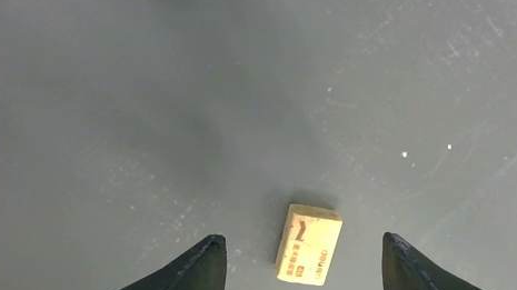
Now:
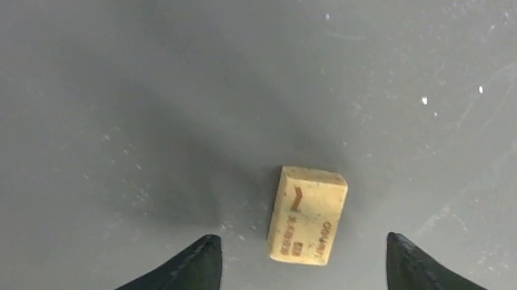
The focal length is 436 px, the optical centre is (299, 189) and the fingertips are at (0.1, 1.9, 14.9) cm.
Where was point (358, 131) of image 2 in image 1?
[351, 177]
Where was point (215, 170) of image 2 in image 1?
[234, 206]
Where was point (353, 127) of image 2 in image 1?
[347, 174]
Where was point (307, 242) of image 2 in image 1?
[308, 266]
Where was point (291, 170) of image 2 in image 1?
[297, 207]
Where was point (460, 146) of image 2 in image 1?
[434, 190]
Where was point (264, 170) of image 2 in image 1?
[274, 206]
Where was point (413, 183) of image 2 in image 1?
[395, 220]
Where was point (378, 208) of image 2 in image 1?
[367, 239]
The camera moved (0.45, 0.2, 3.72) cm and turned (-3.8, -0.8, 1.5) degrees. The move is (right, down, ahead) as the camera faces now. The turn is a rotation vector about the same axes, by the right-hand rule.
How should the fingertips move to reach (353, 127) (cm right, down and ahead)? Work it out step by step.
Match in image 1: (347, 174)
Lens distortion: small
Corrected for the turn = (347, 174) rotated by (3.8, 0.8, -1.5) degrees = (353, 144)
Shift in y = 144 − 127 = 17 px
Pixels from centre = 144 − 189 = -45 px
Depth = (focal length × move down − pixels from centre × move ahead) ÷ shift = (436 × 0.2 − (-45) × 3.72) ÷ 17 = (87.2 − (-167.4)) ÷ 17 = 254.6 ÷ 17 = 15.0 cm
Right of the camera = (x − centre x) × depth ÷ focal length = (353 − 299) × 15.0 ÷ 436 = 1.9 cm
Down from the camera = (y − centre y) × depth ÷ focal length = (127 − 189) × 15.0 ÷ 436 = -2.1 cm
From the fingertips = (right, down, depth) − fingertips = (1.9, -2.1, 15.0) − (0.1, 1.9, 14.9) = (1.8, -4.0, 0.1) cm
Between the fingers? no
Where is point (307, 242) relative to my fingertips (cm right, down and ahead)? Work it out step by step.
Match in image 1: (308, 266)
Lens distortion: small
Corrected for the turn = (308, 266) rotated by (3.8, 0.8, -1.5) degrees = (316, 236)
Shift in x = 316 − 307 = 9 px, too small to triangulate
Depth ≈ 15.5 cm
Right of the camera = (x − centre x) × depth ÷ focal length = (307 − 299) × 15.5 ÷ 436 = 0.3 cm
Down from the camera = (y − centre y) × depth ÷ focal length = (242 − 189) × 15.5 ÷ 436 = 1.9 cm
From the fingertips = (right, down, depth) − fingertips = (0.3, 1.9, 15.5) − (0.1, 1.9, 14.9) = (0.2, 0.0, 0.6) cm
Between the fingers? yes
